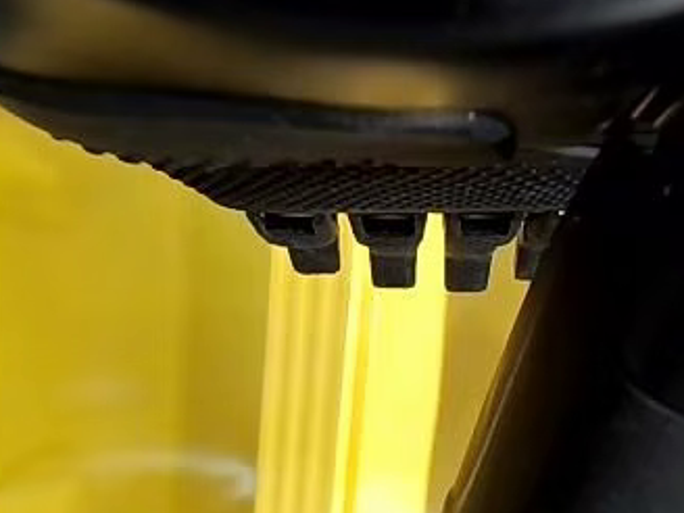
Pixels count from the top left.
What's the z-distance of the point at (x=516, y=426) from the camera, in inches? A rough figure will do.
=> The camera is 3 inches from the point at (x=516, y=426).
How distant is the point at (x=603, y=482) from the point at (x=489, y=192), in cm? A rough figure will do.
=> About 4 centimetres.
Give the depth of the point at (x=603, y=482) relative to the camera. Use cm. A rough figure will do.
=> It's 7 centimetres away.
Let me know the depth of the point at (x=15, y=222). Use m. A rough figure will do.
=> It's roughly 0.60 metres from the lens.
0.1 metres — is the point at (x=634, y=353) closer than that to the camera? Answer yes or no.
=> Yes
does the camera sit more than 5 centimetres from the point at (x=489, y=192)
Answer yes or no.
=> Yes
